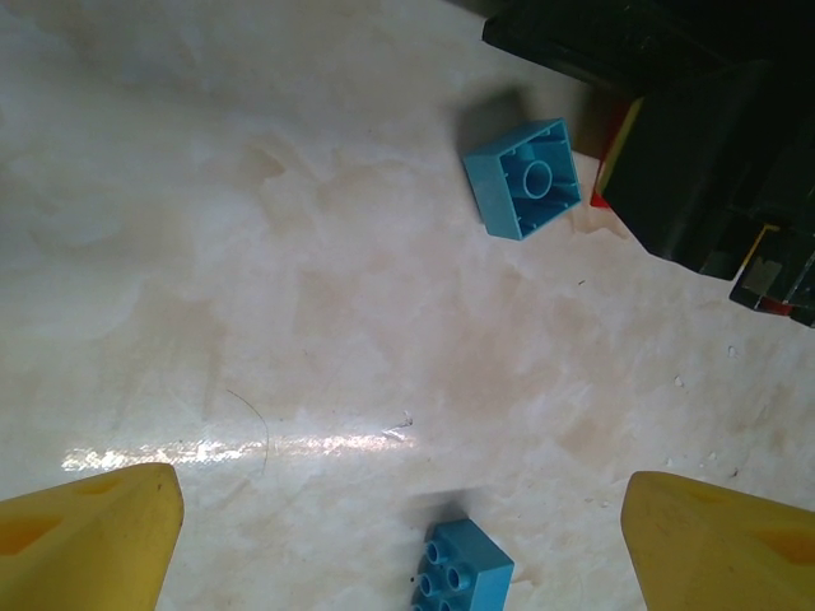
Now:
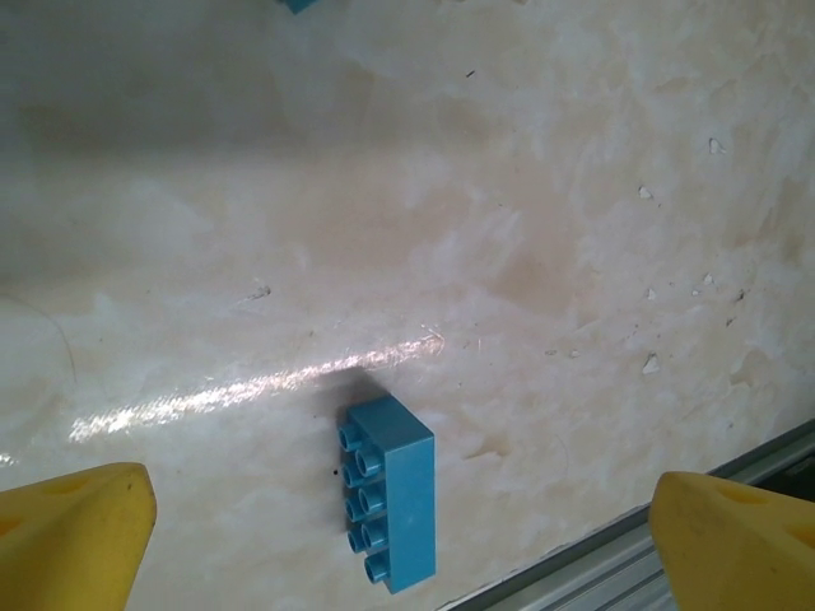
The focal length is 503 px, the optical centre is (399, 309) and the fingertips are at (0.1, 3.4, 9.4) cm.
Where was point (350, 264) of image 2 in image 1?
[470, 410]
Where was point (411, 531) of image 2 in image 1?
out of view
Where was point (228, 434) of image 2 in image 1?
[348, 533]
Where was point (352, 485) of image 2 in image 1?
[430, 594]
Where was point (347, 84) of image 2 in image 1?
[503, 280]
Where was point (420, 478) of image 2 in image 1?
[496, 599]
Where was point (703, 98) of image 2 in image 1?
[729, 316]
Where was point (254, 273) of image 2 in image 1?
[405, 407]
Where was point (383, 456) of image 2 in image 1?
[476, 575]
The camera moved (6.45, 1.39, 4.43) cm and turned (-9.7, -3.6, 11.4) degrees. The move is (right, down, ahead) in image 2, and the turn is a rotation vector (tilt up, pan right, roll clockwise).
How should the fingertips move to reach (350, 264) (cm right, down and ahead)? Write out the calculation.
In image 1: (470, 410)
Lens distortion: small
With the camera's turn undone = (470, 410) rotated by (9.7, 3.6, -11.4) degrees = (511, 306)
Shift in x = 511 - 350 = 161 px
Pixels from centre = 511 - 399 = 112 px
Depth = (focal length · move right - pixels from centre · move ahead) / shift = (503 · 6.45 - 112 · 4.43) / 161 = (3244.35 - 496.16) / 161 = 2748.19 / 161 = 17.1 cm
Right of the camera = (x - centre x) · depth / focal length = (350 - 399) · 17.1 / 503 = -1.7 cm
Down from the camera = (y - centre y) · depth / focal length = (264 - 309) · 17.1 / 503 = -1.5 cm
Offset = (right, down, depth) - fingertips = (-1.7, -1.5, 17.1) - (0.1, 3.4, 9.4) = (-1.8, -4.9, 7.7) cm
Between the fingers? no
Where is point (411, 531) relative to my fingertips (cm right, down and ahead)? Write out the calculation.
In image 1: out of view, so can't triangulate
Depth by eye ≈ 17.7 cm
Right of the camera = (x - centre x) · depth / focal length = (411 - 399) · 17.7 / 503 = 0.4 cm
Down from the camera = (y - centre y) · depth / focal length = (531 - 309) · 17.7 / 503 = 7.8 cm
Offset = (right, down, depth) - fingertips = (0.4, 7.8, 17.7) - (0.1, 3.4, 9.4) = (0.3, 4.4, 8.3) cm
Between the fingers? no
